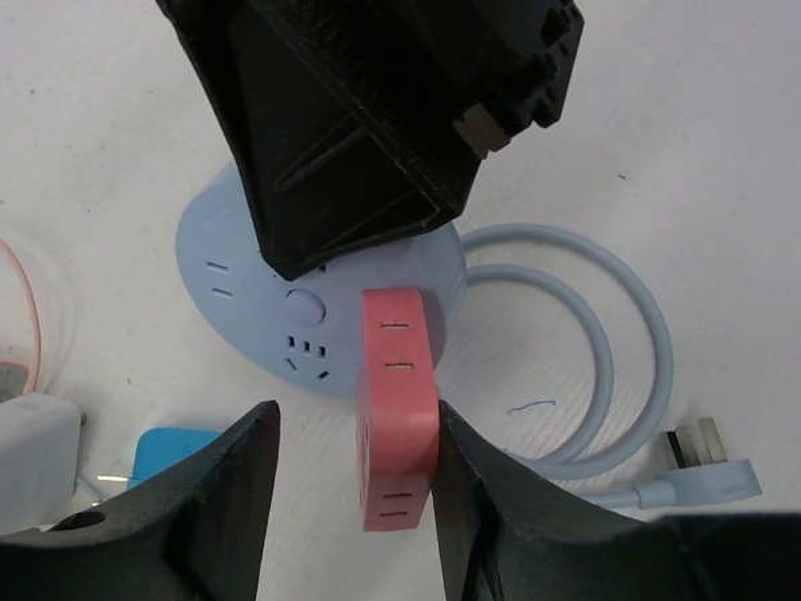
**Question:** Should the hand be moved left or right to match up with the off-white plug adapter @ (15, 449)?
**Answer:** Left

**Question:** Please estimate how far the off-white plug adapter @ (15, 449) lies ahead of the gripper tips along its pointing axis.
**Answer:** 2.3 cm

